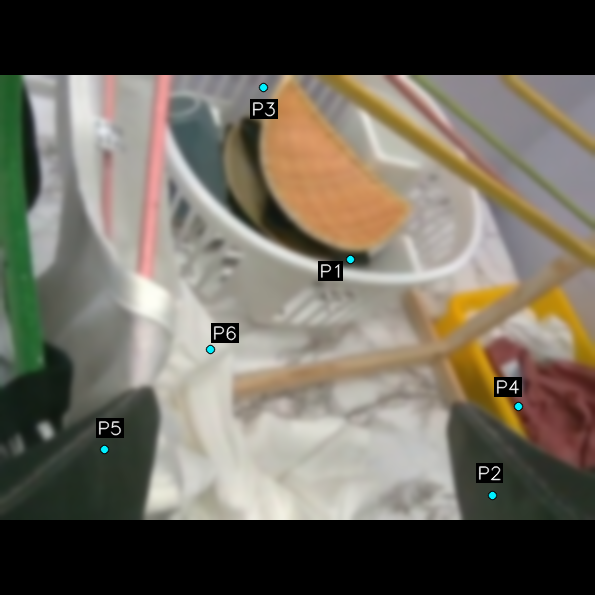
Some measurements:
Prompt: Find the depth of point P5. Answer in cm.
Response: 11.7 cm

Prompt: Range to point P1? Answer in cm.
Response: 73.3 cm

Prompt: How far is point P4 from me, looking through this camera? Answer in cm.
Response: 76.7 cm

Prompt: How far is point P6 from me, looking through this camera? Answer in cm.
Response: 56.5 cm

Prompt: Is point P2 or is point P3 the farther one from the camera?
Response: Point P3

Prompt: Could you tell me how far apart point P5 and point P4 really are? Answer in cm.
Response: 72.9 cm

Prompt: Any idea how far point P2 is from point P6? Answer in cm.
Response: 46.9 cm

